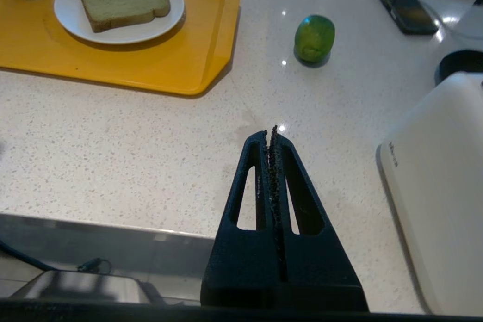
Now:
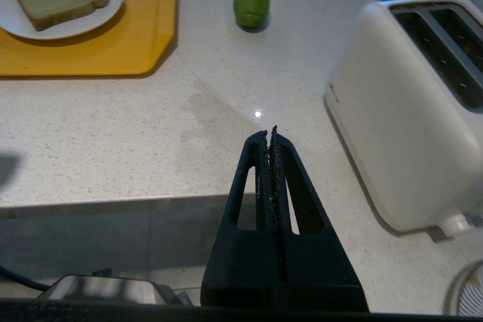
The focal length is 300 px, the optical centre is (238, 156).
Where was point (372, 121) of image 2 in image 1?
[436, 200]
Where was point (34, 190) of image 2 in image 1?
[66, 203]
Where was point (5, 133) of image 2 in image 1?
[46, 135]
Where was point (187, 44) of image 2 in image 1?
[241, 69]
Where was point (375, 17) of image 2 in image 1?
[465, 94]
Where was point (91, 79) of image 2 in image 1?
[139, 91]
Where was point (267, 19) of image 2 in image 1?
[327, 56]
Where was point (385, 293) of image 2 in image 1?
out of view
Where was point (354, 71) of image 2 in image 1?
[424, 141]
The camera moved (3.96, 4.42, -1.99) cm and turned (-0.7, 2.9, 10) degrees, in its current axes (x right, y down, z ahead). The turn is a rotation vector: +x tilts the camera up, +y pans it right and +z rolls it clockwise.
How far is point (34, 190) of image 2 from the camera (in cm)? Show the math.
Match in image 1: (66, 203)
Lens distortion: small
Corrected for the turn = (66, 203) rotated by (0.7, -2.9, -10) degrees = (57, 232)
Parallax in y = 232 − 190 = 42 px
Pixels from centre = 232 − 156 = 76 px
Depth = (focal length × move down − pixels from centre × move ahead) ÷ parallax = (300 × 4.42 − 76 × (-1.99)) ÷ 42 = (1326 − (-151.24)) ÷ 42 = 1477.24 ÷ 42 = 35.2 cm
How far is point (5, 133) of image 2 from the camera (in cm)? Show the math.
Match in image 1: (46, 135)
Lens distortion: small
Corrected for the turn = (46, 135) rotated by (0.7, -2.9, -10) degrees = (23, 167)
Parallax in y = 167 − 133 = 34 px
Pixels from centre = 167 − 156 = 11 px
Depth = (focal length × move down − pixels from centre × move ahead) ÷ parallax = (300 × 4.42 − 11 × (-1.99)) ÷ 34 = (1326 − (-21.89)) ÷ 34 = 1347.89 ÷ 34 = 39.6 cm
